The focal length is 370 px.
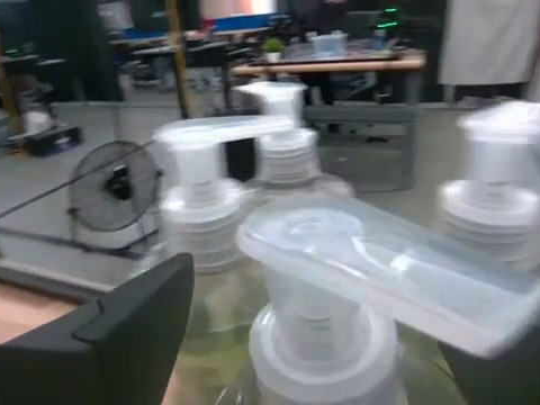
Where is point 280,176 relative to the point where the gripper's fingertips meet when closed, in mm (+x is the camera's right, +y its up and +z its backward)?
(-6, 31, -62)

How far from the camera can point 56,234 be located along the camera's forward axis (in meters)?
2.34

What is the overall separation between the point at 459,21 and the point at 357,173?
2.42 m

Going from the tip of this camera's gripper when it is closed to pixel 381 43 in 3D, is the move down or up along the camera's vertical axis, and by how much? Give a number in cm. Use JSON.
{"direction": "up", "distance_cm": 111.2}

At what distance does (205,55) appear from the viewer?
106.31 inches

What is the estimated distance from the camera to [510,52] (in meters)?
3.90

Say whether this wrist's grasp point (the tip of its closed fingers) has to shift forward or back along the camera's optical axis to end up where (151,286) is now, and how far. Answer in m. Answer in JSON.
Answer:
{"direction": "back", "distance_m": 0.028}

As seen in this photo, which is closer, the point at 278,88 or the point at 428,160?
the point at 278,88

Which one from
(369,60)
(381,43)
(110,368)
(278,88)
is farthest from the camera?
(381,43)

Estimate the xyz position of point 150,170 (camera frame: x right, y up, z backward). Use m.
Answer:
(-0.719, 0.192, -2.195)

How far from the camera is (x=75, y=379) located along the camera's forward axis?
0.05 m

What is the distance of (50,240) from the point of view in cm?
229.1

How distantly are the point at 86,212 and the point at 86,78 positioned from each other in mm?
3501

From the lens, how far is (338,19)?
9.127 feet

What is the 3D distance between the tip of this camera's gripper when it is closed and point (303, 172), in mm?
70

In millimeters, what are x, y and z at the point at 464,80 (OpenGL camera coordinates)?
(2197, 1382, -4098)

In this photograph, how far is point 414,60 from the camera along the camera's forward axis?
84.99 inches

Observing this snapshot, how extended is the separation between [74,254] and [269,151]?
7.461 ft

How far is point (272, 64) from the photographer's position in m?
2.49

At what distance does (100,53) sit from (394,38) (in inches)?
153.58

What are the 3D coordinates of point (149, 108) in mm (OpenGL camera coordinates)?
(-1770, 1374, -5351)

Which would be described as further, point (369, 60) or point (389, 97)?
point (389, 97)

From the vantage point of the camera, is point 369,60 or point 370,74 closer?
point 369,60

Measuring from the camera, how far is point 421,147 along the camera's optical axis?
3.16 meters

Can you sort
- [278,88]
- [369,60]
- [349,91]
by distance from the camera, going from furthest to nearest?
1. [349,91]
2. [369,60]
3. [278,88]

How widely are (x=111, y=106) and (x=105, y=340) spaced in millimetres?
6160

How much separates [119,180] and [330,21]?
6.547 ft
